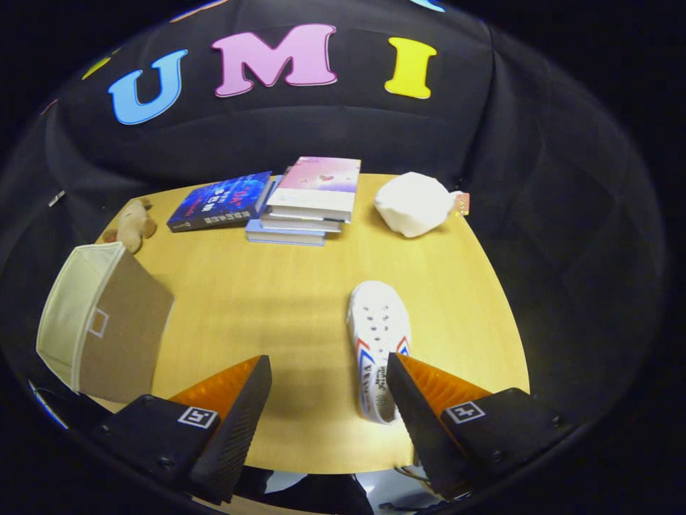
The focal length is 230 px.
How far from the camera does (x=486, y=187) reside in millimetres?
739

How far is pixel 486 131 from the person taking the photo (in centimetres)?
62.0

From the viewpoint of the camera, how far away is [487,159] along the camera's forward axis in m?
0.679

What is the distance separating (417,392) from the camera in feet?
0.299

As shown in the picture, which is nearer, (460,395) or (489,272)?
(460,395)

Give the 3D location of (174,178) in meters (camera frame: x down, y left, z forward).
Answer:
(-0.353, 0.625, 0.670)

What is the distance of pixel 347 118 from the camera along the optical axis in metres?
0.600

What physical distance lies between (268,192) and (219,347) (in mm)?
398

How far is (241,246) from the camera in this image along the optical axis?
0.468 meters

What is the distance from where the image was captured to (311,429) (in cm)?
22.1

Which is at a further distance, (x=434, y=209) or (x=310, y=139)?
(x=310, y=139)

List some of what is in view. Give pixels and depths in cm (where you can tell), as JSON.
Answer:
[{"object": "storage box", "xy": [98, 322]}, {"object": "white shoe", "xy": [376, 337], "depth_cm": 27.3}]

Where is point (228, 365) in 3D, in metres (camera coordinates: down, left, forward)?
(0.183, 0.169, 0.284)

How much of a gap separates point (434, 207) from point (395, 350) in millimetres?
310

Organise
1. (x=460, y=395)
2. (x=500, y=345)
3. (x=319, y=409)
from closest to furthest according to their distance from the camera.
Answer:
(x=460, y=395), (x=319, y=409), (x=500, y=345)

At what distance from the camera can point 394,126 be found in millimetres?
632

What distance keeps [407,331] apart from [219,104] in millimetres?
819

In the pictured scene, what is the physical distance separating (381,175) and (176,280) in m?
0.679
